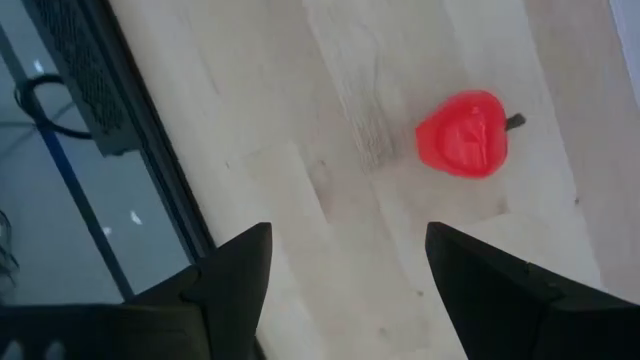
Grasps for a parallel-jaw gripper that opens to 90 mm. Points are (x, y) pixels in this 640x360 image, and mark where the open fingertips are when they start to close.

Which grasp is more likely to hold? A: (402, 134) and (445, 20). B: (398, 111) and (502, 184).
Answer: B

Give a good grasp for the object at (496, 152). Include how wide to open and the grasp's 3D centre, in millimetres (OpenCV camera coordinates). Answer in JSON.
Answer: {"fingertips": [[437, 185], [484, 76]], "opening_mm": 76, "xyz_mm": [92, -34, 216]}

